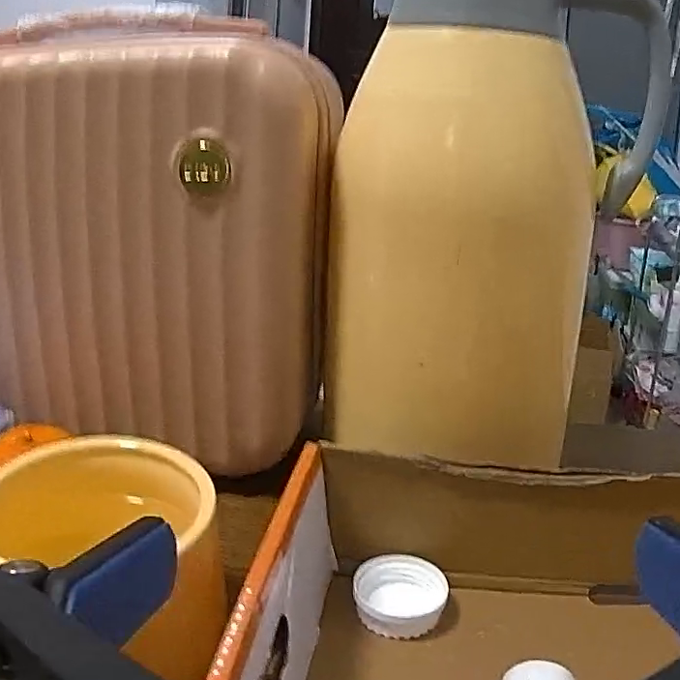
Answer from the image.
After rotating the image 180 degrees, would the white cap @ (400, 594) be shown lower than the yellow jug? No
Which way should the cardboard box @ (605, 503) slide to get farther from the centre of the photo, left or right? Right
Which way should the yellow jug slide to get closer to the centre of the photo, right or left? Left
